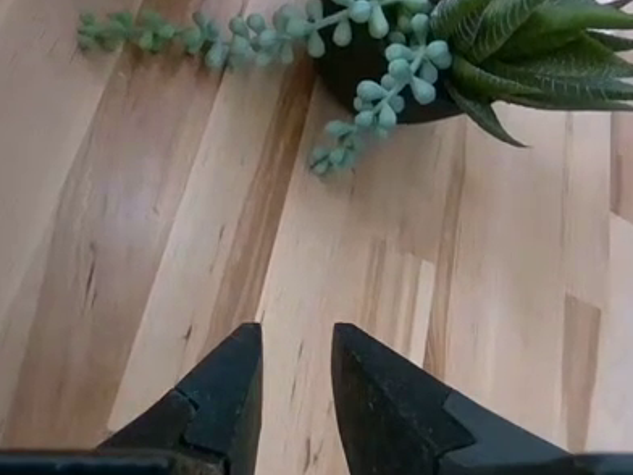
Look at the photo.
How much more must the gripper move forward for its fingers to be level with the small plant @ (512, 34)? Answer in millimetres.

103 mm.

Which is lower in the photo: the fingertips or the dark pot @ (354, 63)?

The fingertips.

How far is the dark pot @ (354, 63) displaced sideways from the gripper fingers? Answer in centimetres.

Right: 3 cm.

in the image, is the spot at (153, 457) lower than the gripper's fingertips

Yes.

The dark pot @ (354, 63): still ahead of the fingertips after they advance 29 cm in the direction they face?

No.

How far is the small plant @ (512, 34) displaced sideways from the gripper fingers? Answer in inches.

Right: 3 in.

